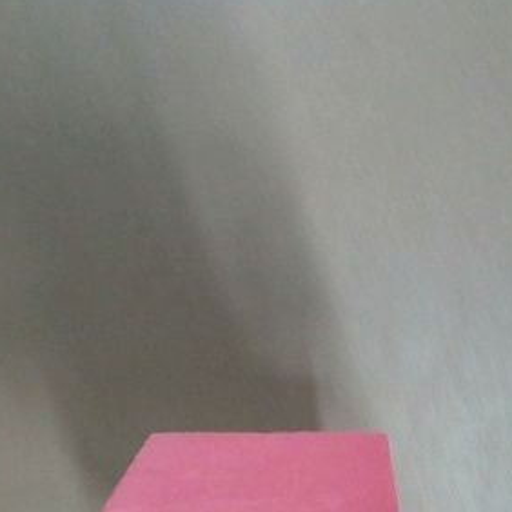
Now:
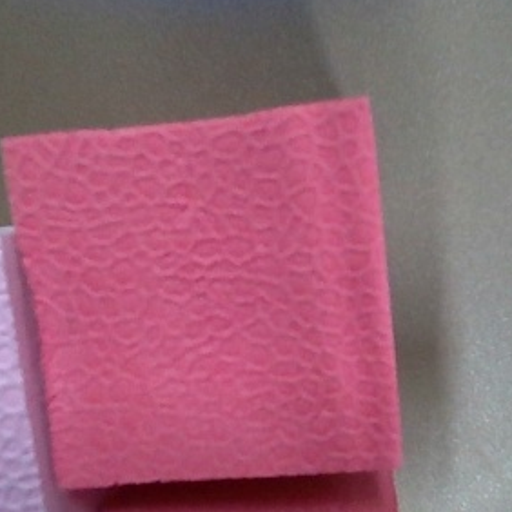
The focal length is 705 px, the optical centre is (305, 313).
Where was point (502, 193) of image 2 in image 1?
out of view
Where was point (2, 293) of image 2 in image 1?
out of view
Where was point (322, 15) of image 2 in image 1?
out of view
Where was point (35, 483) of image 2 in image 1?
out of view
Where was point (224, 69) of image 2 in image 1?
out of view
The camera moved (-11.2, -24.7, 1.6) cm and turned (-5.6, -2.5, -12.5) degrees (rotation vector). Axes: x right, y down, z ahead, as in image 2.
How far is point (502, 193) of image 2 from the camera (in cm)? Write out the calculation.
Same point in image 1: out of view, so can't triangulate
Depth by eye: about 16.7 cm
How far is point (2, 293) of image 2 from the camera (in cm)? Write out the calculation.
Same point in image 1: out of view, so can't triangulate
Depth by eye: about 11.0 cm
